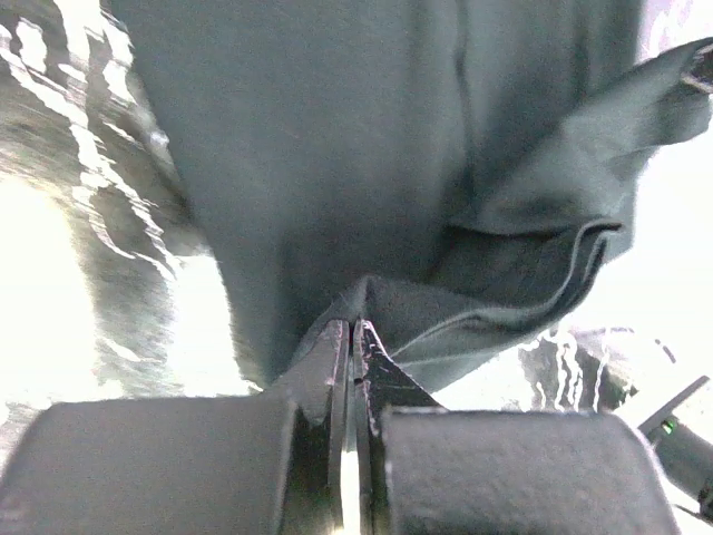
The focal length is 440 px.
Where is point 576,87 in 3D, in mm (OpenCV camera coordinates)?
(118, -100, 233)

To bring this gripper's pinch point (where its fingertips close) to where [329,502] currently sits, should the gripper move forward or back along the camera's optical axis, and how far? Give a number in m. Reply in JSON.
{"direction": "back", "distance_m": 0.086}

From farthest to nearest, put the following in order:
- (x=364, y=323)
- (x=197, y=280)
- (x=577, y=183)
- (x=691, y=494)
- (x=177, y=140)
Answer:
(x=691, y=494) → (x=577, y=183) → (x=197, y=280) → (x=177, y=140) → (x=364, y=323)

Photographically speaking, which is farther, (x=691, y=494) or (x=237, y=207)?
(x=691, y=494)

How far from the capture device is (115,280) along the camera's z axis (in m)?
0.165

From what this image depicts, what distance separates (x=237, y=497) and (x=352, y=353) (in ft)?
0.267

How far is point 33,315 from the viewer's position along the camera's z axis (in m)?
0.156

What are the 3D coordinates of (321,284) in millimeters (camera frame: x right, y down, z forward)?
(-16, 6, 194)

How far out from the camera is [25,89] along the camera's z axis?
0.436 feet

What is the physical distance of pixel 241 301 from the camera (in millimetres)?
192

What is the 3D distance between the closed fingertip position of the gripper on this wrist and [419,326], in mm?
23

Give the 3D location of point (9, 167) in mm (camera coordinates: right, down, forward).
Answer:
(-112, -33, 138)

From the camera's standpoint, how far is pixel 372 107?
18.1 cm

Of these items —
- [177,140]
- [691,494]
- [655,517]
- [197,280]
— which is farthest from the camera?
[691,494]

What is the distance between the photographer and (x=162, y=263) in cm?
17.1

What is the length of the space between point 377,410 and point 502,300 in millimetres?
132

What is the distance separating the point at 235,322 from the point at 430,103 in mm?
131

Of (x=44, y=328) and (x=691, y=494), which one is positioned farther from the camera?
(x=691, y=494)

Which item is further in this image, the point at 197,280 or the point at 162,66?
the point at 197,280

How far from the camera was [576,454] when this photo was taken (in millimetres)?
31

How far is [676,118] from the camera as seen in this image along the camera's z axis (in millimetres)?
193

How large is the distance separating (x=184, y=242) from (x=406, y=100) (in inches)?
4.33

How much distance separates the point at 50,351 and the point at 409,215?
0.157 metres

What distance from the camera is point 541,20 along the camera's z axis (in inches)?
8.35

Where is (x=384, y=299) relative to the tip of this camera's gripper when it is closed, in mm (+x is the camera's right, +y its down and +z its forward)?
(12, -9, 11)

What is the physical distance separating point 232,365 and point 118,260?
7.0 cm

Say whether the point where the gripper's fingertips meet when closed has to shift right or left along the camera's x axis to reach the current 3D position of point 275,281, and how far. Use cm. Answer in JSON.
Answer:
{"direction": "left", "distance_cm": 3.3}
